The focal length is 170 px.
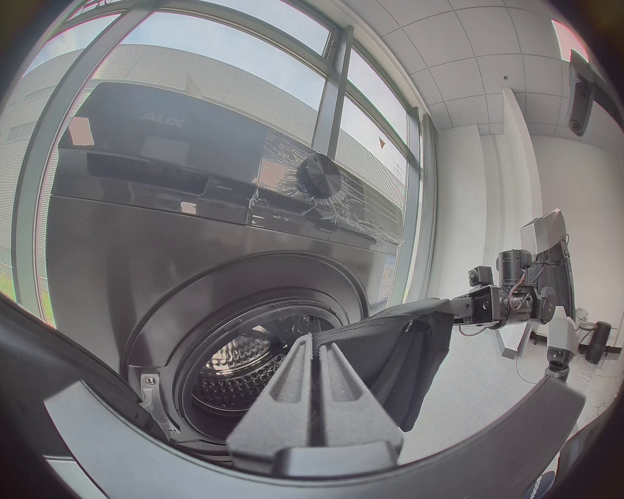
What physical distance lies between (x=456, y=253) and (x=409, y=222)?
2.512ft

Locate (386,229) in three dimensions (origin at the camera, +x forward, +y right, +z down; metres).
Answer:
(0.332, 0.156, -0.042)

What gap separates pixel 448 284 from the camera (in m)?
1.760

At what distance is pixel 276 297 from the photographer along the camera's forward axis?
0.693 ft

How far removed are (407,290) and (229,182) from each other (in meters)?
2.245

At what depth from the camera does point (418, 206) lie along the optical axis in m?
1.900

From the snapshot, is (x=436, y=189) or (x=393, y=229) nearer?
(x=393, y=229)

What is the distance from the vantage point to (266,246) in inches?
7.22

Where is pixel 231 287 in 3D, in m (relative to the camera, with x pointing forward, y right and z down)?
(0.171, -0.087, 0.041)

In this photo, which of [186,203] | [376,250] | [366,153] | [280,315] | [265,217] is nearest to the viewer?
[186,203]

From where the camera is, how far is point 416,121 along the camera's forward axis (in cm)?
182.4

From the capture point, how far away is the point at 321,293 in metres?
0.262

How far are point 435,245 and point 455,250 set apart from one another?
0.270 m

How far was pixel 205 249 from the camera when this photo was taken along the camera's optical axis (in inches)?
5.67

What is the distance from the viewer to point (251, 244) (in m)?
0.172

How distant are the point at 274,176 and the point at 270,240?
0.228 feet

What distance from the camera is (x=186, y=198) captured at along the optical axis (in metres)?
0.125

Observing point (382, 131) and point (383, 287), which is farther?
point (382, 131)

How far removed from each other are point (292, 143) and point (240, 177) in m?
0.089

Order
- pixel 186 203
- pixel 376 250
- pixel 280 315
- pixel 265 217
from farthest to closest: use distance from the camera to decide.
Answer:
pixel 376 250 → pixel 280 315 → pixel 265 217 → pixel 186 203

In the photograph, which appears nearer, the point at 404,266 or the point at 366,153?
the point at 366,153

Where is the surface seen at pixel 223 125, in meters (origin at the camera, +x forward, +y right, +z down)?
(0.134, -0.088, -0.125)

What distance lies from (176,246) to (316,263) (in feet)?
0.562
